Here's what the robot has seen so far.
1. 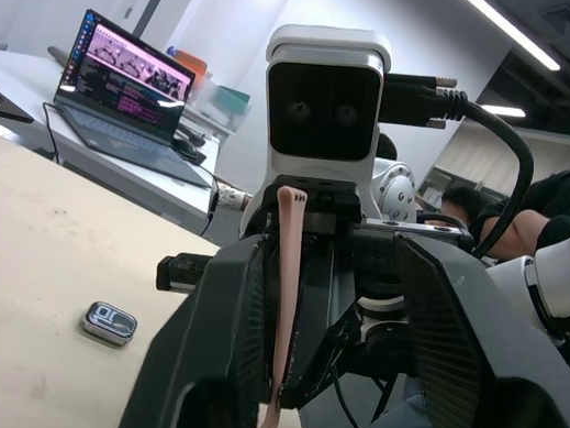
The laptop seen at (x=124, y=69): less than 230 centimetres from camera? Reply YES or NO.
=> YES.
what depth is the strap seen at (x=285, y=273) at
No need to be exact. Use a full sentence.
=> Seen from the camera, the strap seen at (x=285, y=273) lies at a depth of 10 centimetres.
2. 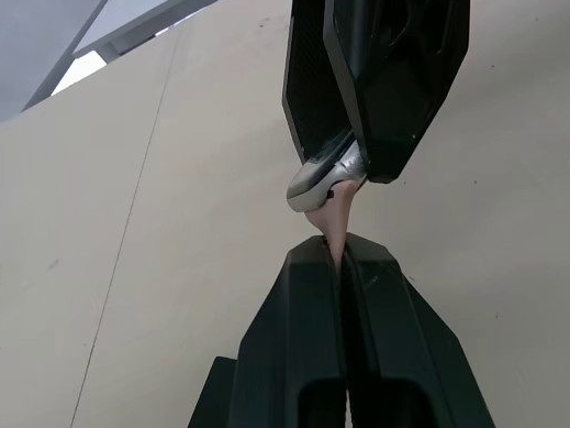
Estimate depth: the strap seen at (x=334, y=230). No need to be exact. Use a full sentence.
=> Seen from the camera, the strap seen at (x=334, y=230) lies at a depth of 9 centimetres.
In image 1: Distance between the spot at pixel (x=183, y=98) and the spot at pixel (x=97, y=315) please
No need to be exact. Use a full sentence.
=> The spot at pixel (x=97, y=315) lies at a distance from the spot at pixel (x=183, y=98) of about 95 centimetres.
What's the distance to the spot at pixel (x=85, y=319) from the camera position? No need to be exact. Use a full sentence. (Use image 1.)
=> The picture puts the spot at pixel (x=85, y=319) at a depth of 33 centimetres.
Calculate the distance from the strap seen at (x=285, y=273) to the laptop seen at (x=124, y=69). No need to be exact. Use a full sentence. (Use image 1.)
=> The estimated distance from the laptop seen at (x=124, y=69) to the strap seen at (x=285, y=273) is 109 centimetres.
